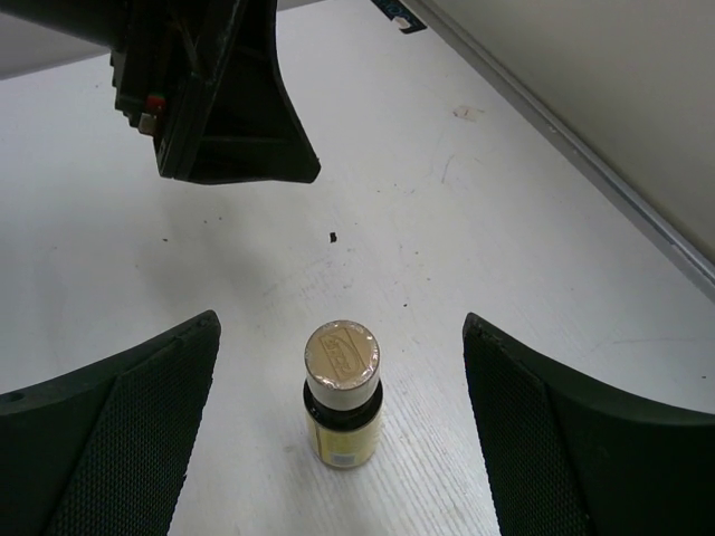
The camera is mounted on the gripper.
width of the tan cap (millimeters)?
26 millimeters
How far is the small bottle from where the picture was taken (millimeters)?
155 millimeters
